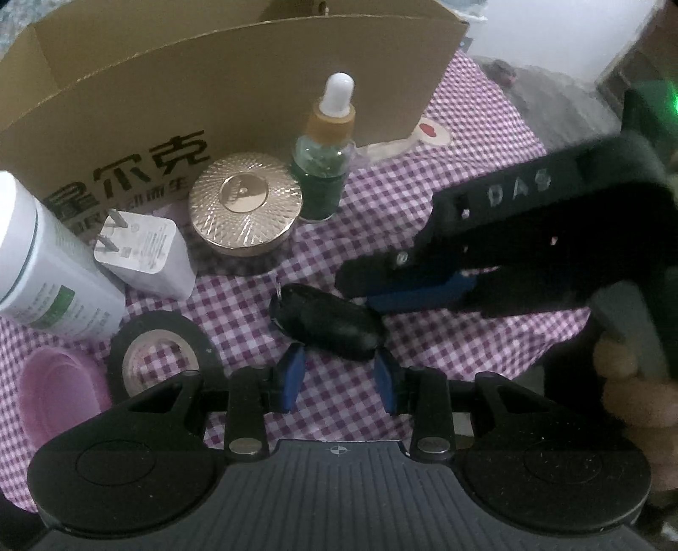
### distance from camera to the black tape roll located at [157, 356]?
Its depth is about 123 mm.

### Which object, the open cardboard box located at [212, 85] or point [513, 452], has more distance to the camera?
The open cardboard box located at [212, 85], by depth.

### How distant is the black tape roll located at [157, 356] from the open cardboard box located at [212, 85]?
Looks like 121 mm.

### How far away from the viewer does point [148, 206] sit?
Approximately 156 mm.

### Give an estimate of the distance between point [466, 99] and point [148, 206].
252 mm or so.

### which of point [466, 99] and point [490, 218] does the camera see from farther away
Point [466, 99] is deeper.

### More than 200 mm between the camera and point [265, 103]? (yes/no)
No.

